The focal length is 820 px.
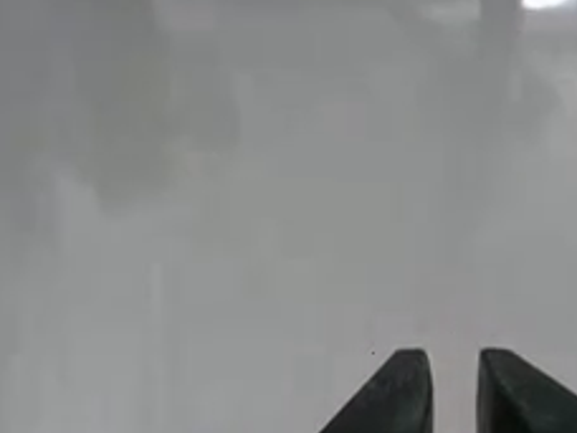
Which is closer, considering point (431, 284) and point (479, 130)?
point (431, 284)

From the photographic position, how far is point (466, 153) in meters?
0.339

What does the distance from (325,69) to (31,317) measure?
189 millimetres

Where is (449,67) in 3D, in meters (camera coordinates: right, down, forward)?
(0.079, -0.072, 0.396)

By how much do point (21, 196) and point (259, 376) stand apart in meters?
0.115

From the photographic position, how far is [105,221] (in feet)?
0.950

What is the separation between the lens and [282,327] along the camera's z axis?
0.835 ft

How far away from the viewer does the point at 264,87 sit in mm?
368

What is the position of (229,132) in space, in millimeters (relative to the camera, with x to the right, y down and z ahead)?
(-23, -33, 338)

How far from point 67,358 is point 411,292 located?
109mm

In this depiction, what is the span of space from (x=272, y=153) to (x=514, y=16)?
19.7cm

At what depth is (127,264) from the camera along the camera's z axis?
0.273 m

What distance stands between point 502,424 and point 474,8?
40.0 cm

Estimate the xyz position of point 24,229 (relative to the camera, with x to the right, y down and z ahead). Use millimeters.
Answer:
(-87, 5, 283)

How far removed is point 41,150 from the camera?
31.9 centimetres

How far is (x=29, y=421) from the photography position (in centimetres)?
22.2

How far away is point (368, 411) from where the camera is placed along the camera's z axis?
8.3 cm

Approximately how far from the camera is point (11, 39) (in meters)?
0.384

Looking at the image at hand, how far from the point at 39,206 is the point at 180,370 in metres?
0.091
